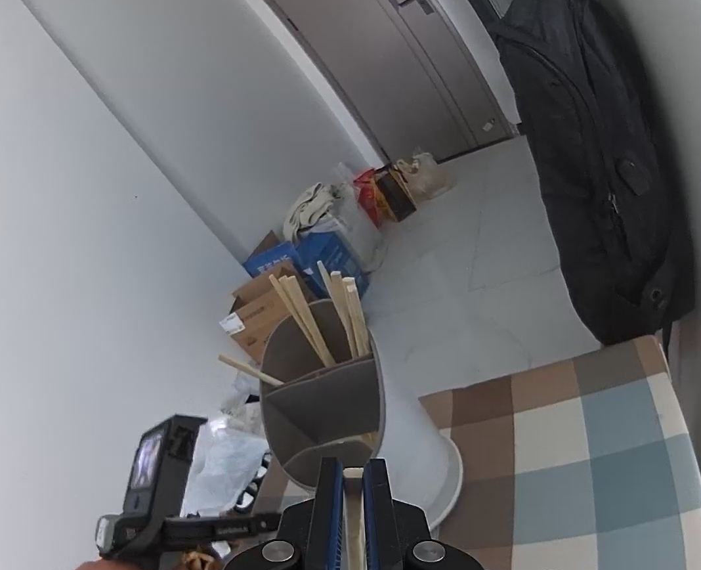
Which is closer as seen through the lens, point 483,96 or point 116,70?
point 116,70

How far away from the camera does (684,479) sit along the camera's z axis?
0.605ft

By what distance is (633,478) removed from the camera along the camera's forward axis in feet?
0.699

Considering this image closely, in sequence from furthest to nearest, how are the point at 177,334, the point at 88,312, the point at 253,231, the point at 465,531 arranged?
the point at 253,231
the point at 177,334
the point at 88,312
the point at 465,531

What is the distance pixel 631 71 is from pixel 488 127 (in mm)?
2218

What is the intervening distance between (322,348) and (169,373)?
1016 mm

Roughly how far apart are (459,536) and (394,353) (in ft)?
3.144

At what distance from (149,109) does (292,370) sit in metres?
1.487

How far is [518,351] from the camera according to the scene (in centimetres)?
94.8

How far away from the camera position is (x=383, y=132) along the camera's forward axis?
8.308 ft

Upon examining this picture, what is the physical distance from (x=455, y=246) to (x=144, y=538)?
1.469m

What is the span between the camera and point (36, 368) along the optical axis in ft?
2.669

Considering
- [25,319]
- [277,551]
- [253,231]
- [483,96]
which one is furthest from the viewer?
[483,96]

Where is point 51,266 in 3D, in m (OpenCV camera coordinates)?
(-0.843, -0.099, 0.922)

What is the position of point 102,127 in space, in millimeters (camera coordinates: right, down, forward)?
(-841, -591, 1140)

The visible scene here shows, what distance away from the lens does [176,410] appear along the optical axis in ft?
3.673

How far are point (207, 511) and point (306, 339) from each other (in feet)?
2.773

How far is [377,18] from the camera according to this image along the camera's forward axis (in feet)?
6.633

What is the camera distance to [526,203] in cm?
150.1

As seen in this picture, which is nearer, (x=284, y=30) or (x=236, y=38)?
(x=236, y=38)

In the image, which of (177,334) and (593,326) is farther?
(177,334)

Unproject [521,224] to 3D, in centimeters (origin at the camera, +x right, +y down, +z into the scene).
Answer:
(62.5, -24.3, 139.9)

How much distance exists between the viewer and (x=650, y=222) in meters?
0.320
